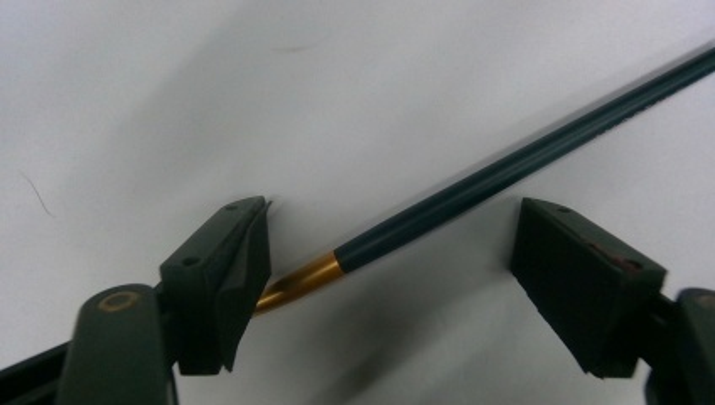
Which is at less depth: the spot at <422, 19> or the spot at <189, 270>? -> spot at <189, 270>
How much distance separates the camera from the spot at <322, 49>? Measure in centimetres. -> 9.1
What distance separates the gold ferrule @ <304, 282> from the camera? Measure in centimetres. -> 10.3
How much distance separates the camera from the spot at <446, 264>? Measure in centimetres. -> 10.3
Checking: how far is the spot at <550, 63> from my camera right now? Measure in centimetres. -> 9.0
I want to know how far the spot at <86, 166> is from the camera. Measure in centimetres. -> 9.9
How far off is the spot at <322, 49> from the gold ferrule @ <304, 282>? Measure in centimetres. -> 6.2
